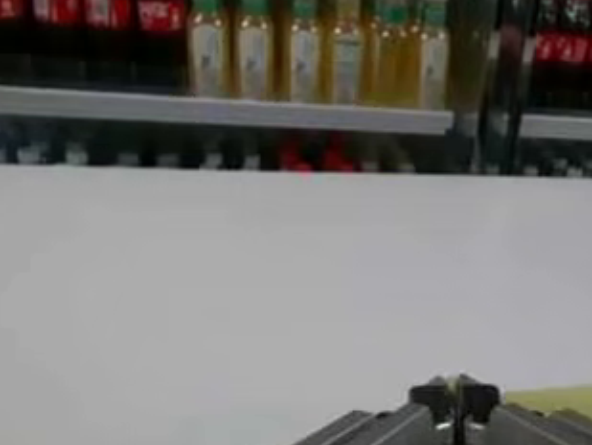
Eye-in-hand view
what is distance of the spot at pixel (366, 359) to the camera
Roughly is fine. 13 in
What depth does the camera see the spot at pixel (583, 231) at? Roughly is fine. 19 in
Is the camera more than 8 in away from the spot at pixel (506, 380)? yes
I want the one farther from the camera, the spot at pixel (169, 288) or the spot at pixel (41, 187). the spot at pixel (41, 187)
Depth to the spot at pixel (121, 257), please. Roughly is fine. 16 in
